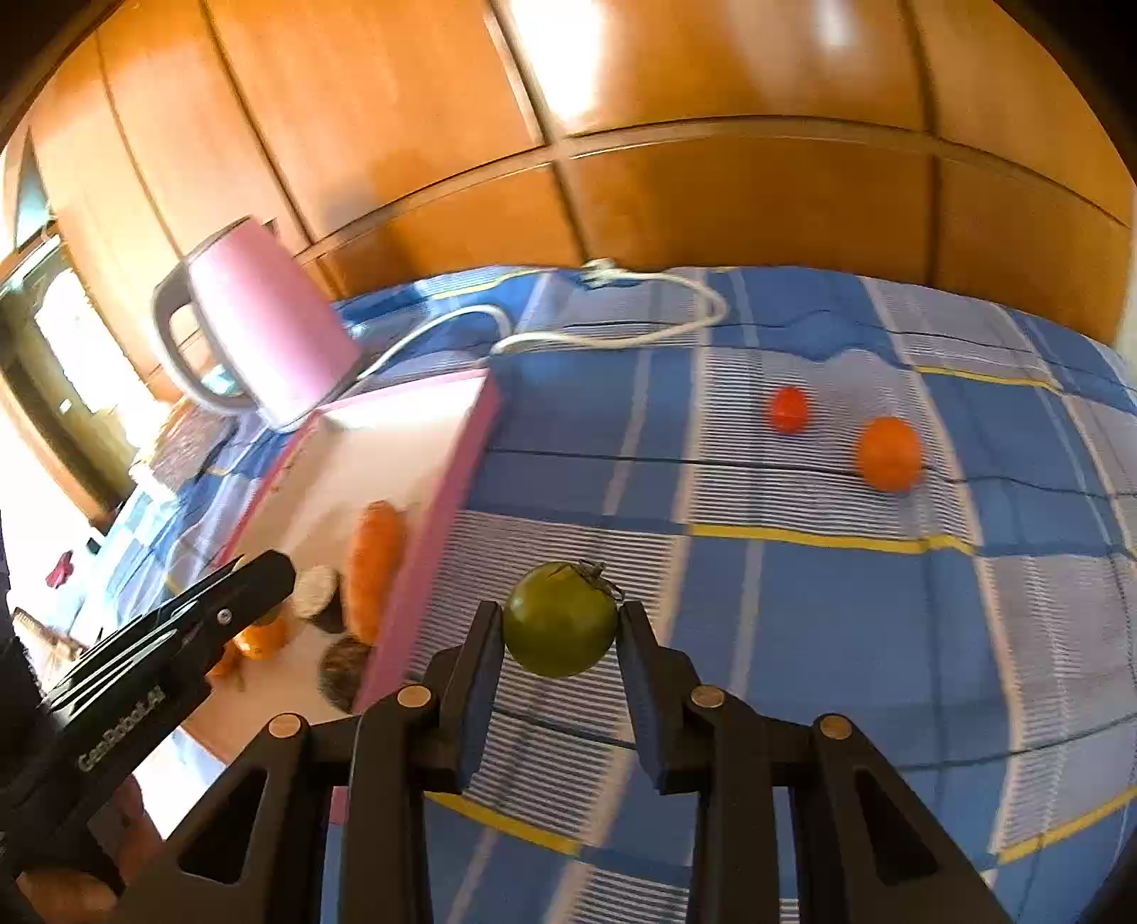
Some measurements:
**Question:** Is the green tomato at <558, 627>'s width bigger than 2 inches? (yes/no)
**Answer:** No

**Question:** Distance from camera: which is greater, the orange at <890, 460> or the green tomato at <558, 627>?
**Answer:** The orange

